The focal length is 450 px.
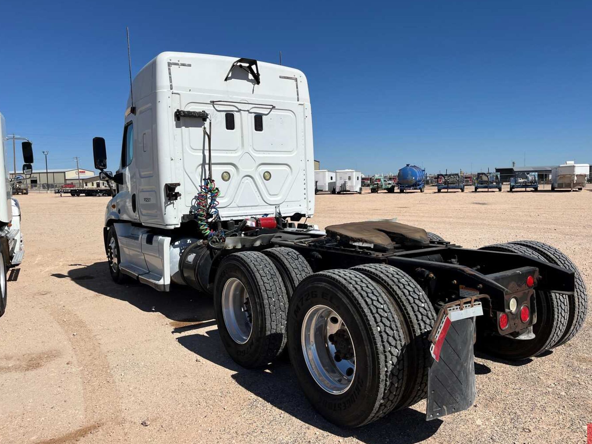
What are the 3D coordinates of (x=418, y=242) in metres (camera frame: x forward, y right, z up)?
(3.99, 1.08, -0.18)

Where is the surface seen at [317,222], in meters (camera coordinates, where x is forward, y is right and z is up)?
(18.40, 0.89, 0.00)

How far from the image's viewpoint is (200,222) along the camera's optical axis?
19.6 ft

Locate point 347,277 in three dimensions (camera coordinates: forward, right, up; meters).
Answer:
(3.09, 0.35, -0.38)

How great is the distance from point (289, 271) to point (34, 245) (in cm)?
1157

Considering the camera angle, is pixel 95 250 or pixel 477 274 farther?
pixel 95 250

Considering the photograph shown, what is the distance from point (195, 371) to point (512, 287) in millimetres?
2807

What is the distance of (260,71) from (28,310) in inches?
184

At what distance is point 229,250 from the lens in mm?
4981

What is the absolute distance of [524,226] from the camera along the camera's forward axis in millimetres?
14311

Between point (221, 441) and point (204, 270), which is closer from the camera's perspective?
point (221, 441)

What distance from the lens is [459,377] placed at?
109 inches

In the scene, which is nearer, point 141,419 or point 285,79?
point 141,419

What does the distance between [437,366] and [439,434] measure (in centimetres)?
69

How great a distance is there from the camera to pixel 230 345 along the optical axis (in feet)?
14.5

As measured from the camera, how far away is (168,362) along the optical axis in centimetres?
441

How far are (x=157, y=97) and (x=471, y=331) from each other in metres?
4.74

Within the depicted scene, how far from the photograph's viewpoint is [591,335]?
184 inches

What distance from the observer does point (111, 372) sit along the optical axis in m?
4.20

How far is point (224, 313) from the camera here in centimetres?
458

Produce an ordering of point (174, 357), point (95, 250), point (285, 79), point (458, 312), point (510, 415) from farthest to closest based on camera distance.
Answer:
point (95, 250) > point (285, 79) > point (174, 357) > point (510, 415) > point (458, 312)

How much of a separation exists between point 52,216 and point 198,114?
2131cm

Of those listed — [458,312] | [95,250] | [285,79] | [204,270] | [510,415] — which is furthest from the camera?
[95,250]
